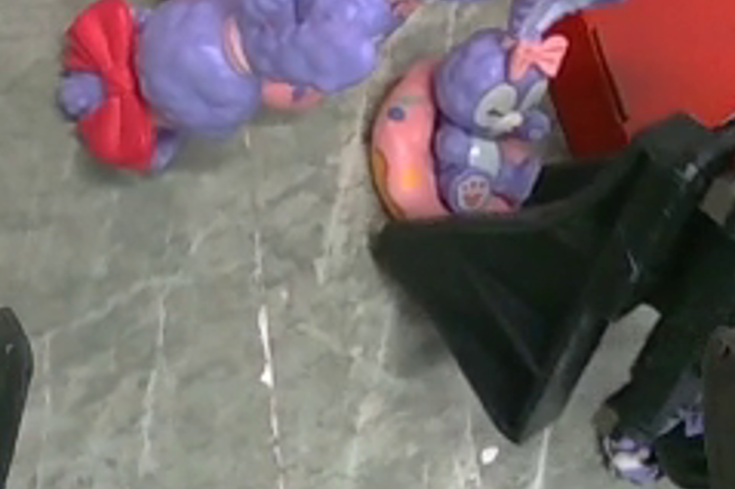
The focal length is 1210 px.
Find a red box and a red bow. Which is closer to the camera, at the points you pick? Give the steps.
Red box: pixel (693, 41), depth ≈ 46.2 cm
Red bow: pixel (118, 130), depth ≈ 30.2 cm
Compare the depths: 30.2 < 46.2
Closer to the camera: red bow
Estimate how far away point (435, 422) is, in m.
0.385
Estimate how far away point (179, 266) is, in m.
0.330
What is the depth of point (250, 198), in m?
0.348
